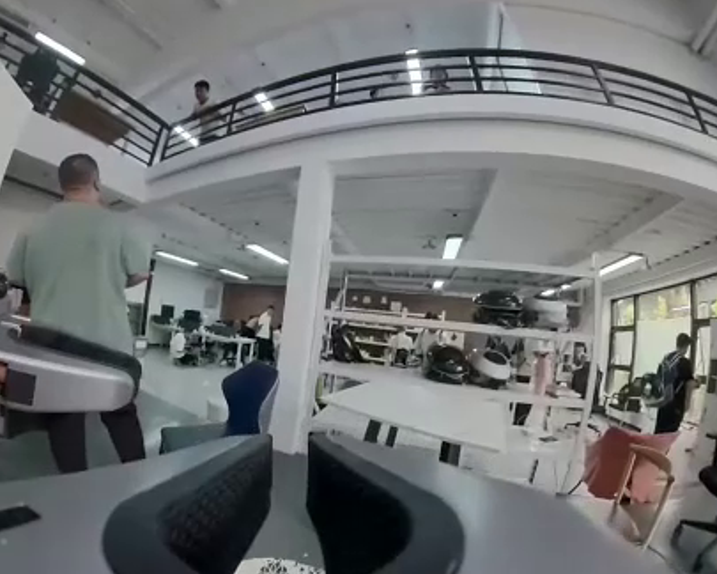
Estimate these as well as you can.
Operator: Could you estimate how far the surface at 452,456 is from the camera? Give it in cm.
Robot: approximately 94.3 cm
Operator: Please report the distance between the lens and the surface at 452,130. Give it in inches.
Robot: approximately 67.8 in
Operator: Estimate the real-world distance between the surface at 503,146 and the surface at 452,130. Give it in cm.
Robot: approximately 35.0 cm
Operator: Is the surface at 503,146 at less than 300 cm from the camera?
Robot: yes
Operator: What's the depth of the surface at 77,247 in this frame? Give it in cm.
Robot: approximately 68.8 cm
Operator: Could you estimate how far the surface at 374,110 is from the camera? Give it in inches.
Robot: approximately 70.3 in
